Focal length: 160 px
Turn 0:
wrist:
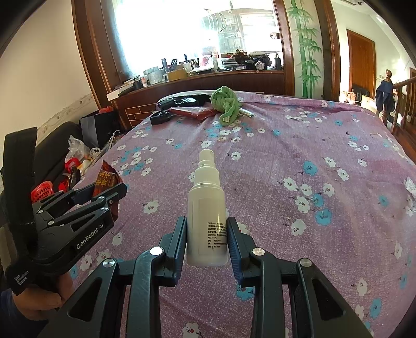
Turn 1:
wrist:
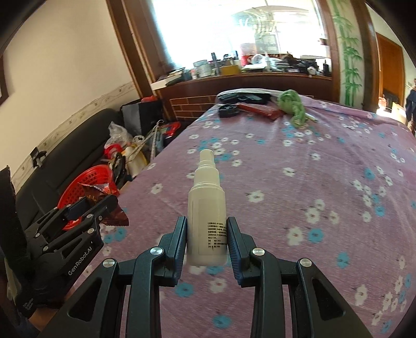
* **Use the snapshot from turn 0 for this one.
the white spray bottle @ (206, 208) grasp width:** 2.8 centimetres.
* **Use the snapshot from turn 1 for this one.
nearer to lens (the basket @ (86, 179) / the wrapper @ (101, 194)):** The wrapper.
